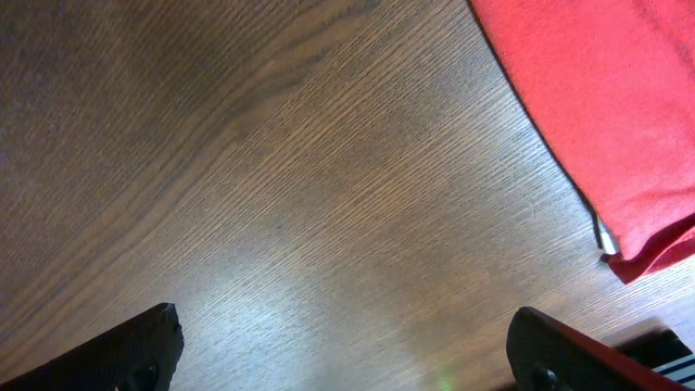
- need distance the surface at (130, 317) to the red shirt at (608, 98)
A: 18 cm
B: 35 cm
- B
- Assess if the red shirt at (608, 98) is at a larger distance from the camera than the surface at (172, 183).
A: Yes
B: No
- B
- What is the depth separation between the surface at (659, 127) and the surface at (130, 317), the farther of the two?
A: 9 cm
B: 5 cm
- A
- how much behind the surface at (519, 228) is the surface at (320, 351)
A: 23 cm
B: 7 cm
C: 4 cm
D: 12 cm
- B
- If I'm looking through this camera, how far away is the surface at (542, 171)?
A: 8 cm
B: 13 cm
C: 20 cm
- C
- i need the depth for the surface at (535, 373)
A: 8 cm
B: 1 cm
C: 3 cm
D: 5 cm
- A
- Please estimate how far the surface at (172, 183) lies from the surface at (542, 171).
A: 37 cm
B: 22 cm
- B
